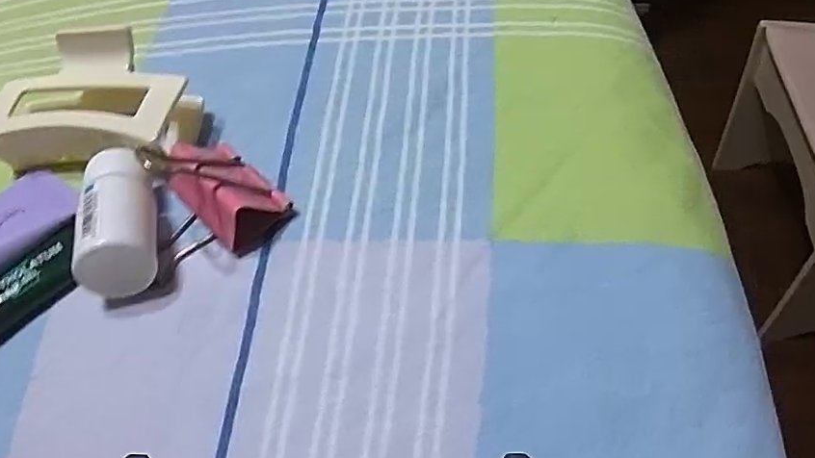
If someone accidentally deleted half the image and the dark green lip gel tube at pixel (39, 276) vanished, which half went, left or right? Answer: left
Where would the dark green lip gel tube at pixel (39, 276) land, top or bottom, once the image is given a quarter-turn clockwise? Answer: top
